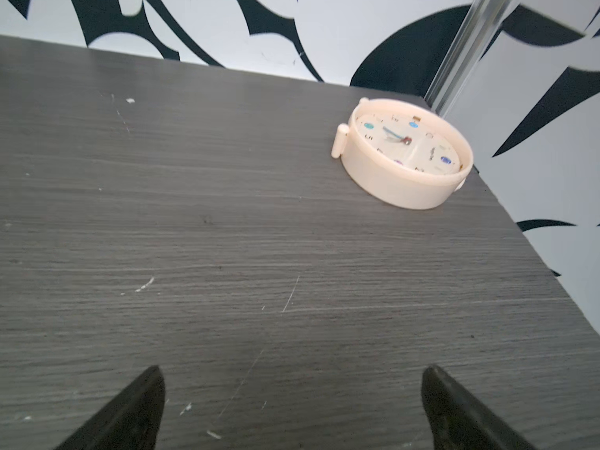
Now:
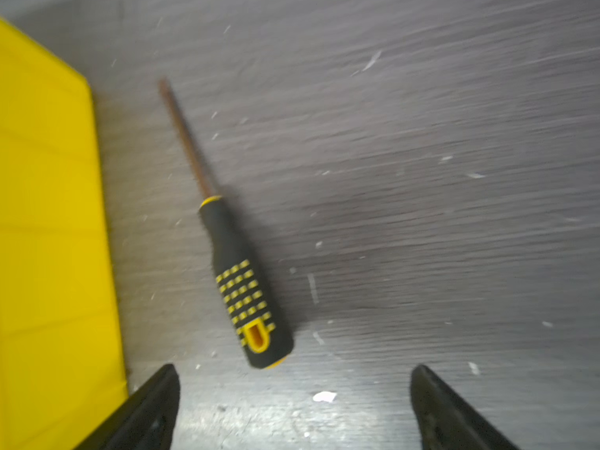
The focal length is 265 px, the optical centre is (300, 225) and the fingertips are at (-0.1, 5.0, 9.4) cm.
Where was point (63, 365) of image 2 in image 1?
out of view
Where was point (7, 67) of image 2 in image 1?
out of view
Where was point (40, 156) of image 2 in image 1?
out of view
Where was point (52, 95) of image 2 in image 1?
out of view
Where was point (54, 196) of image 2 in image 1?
out of view
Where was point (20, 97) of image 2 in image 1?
out of view
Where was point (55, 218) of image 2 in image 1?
out of view
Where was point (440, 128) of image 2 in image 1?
[192, 368]
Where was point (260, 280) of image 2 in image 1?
out of view
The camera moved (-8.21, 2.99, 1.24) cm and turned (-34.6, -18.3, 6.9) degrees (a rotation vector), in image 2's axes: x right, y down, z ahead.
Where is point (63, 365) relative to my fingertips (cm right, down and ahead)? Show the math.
Match in image 1: out of view, so can't triangulate
Depth by eye ≈ 13.7 cm
Right of the camera ≈ -12.3 cm
Down from the camera ≈ 6.8 cm
Offset = (right, down, depth) - fingertips = (-12.3, 6.8, 13.7) - (-0.1, 5.0, 9.4) = (-12.2, 1.8, 4.3) cm
Between the fingers? no
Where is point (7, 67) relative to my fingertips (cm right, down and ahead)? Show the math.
Match in image 1: out of view, so can't triangulate
Depth by eye ≈ 13.8 cm
Right of the camera ≈ -15.3 cm
Down from the camera ≈ -7.7 cm
Offset = (right, down, depth) - fingertips = (-15.3, -7.7, 13.8) - (-0.1, 5.0, 9.4) = (-15.2, -12.7, 4.4) cm
Between the fingers? no
